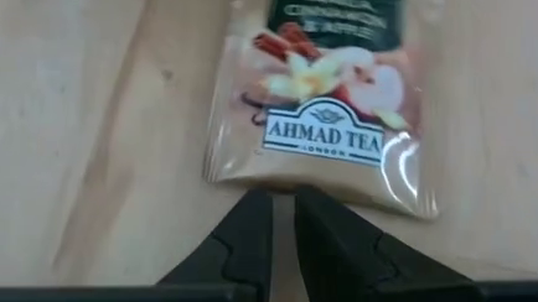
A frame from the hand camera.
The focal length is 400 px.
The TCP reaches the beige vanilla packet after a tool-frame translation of 0.012 meters to the right, 0.020 meters up and 0.017 meters forward.
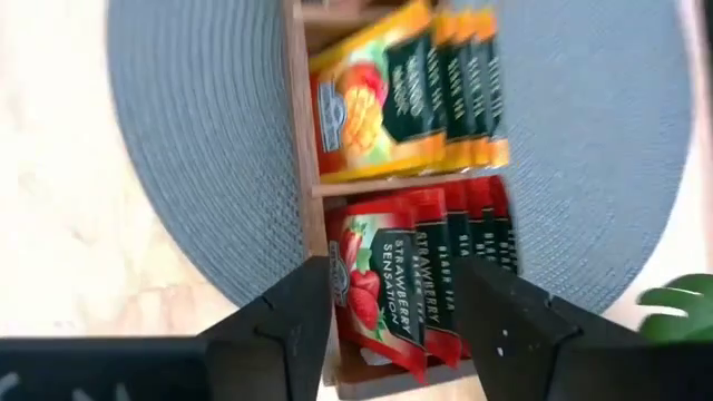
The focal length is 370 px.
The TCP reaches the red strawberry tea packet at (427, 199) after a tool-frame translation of 0.013 meters to the right, 0.012 meters up and 0.024 meters forward.
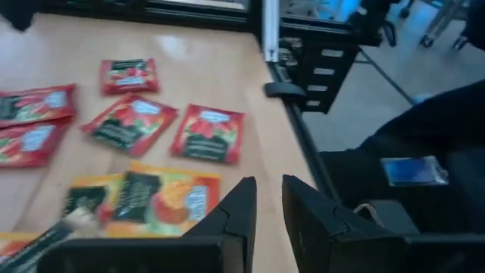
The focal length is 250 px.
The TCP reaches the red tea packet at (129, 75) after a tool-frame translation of 0.153 meters to the left, 0.026 meters up and 0.212 meters forward.
